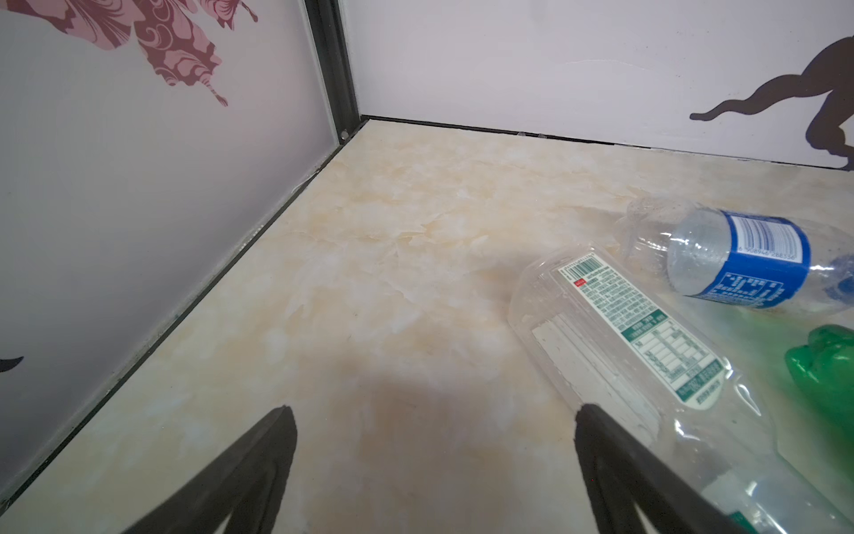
Input: The Pocari Sweat bottle near (736, 258), left or right of the fingertips, and how much? Measure in cm.
Output: right: 18.4 centimetres
Input: How far do you have to raise or lower the gripper, in its own frame, to point straight at the Pocari Sweat bottle near (736, 258)? Measure in cm.
Output: up: 0.6 centimetres
Input: How far across, left or right, is the blue label near (763, 273) from the jaws? Measure in cm.
Output: right: 19.8 centimetres
Input: Looking down the gripper's axis, how far ahead of the tips is the blue label near (763, 273)? Measure in cm.
Output: ~8.9 centimetres
Input: depth from camera for the Pocari Sweat bottle near (736, 258)
Measure in cm.
Output: ~17.8 centimetres
